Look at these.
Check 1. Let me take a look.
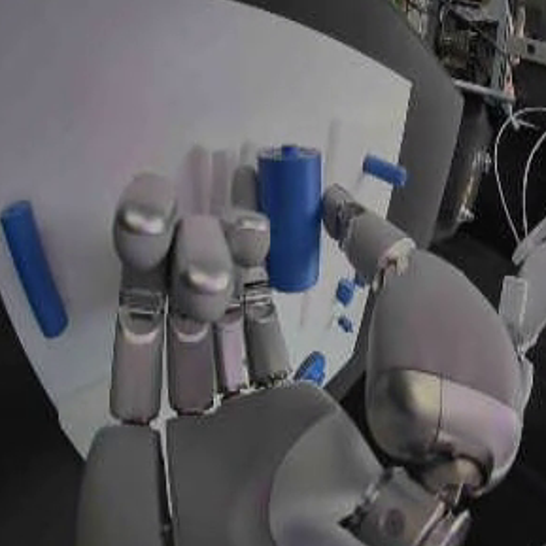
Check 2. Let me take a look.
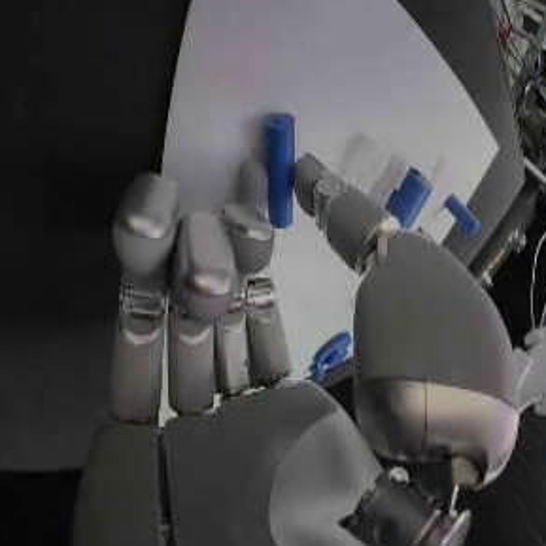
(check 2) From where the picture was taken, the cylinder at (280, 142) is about 0.112 metres away.
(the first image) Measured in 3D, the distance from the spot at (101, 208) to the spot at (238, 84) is 0.089 metres.
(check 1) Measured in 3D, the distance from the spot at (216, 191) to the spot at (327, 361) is 0.299 metres.
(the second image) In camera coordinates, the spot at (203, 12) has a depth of 0.072 metres.
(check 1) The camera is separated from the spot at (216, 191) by 0.142 metres.
